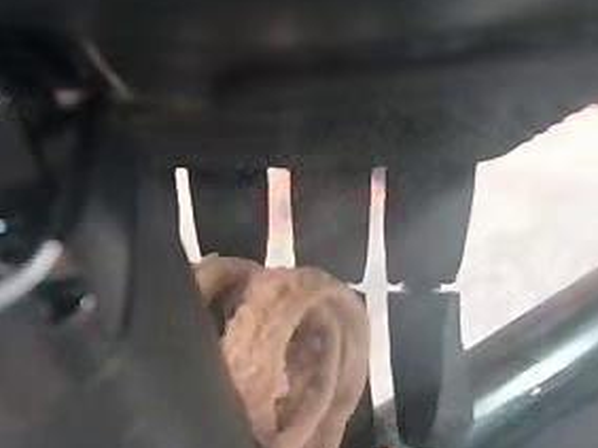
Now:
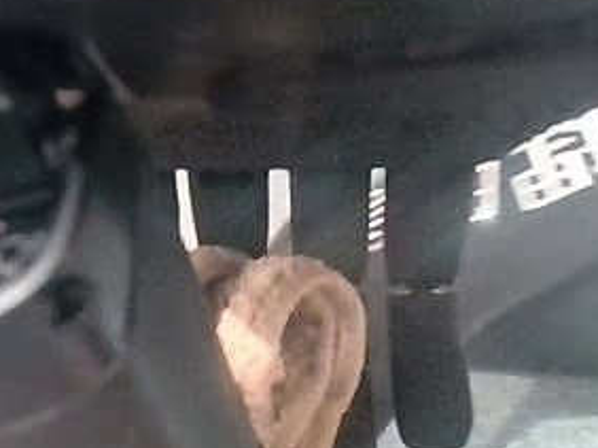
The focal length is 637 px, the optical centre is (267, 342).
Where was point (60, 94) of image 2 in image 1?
on the gripper
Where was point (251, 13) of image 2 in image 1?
on the gripper
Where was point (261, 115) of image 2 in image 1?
on the gripper
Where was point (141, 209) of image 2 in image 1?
on the gripper
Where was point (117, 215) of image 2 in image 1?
on the gripper
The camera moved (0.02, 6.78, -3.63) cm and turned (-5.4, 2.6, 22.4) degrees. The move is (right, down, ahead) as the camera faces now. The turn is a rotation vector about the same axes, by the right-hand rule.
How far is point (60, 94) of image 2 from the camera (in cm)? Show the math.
In image 1: it moves with the camera, so can't triangulate
Depth ≈ 5.9 cm
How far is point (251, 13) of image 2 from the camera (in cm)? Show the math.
In image 1: it moves with the camera, so can't triangulate
Depth ≈ 5.0 cm
